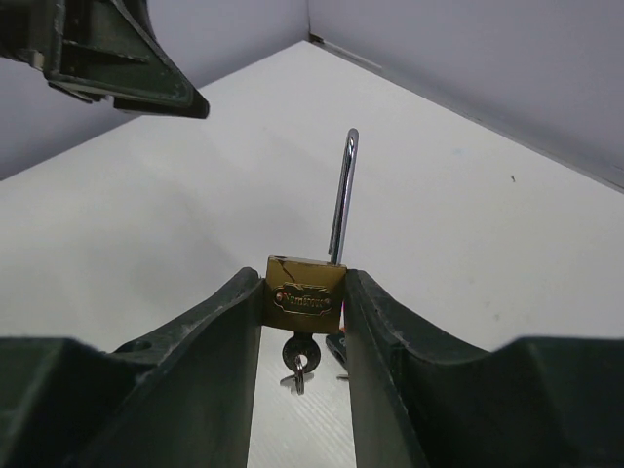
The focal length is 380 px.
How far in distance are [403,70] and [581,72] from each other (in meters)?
0.291

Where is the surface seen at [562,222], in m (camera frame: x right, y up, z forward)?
(0.302, 0.010, 0.454)

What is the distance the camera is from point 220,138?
0.607 metres

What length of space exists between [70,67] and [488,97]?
1.874ft

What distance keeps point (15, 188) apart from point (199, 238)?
32.3 centimetres

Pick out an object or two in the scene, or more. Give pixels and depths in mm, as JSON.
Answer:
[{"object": "small brass padlock", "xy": [304, 293], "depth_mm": 139}, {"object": "key", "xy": [297, 356], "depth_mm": 145}]

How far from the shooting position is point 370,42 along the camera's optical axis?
72.2 centimetres

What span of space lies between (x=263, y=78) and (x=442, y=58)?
1.041 feet

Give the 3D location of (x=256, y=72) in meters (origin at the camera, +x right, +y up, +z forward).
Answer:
(-0.101, 0.305, 0.734)

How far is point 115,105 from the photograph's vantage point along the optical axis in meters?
0.290

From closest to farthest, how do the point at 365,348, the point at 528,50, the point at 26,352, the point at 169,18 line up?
the point at 26,352
the point at 365,348
the point at 528,50
the point at 169,18

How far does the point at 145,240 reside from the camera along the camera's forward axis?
48.2 centimetres

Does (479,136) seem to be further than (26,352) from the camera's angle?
Yes

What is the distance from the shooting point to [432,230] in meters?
0.461

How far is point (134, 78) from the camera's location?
0.242 m

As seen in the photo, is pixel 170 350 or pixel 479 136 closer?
pixel 170 350

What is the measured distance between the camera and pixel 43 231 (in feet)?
1.658

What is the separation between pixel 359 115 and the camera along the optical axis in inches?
24.40
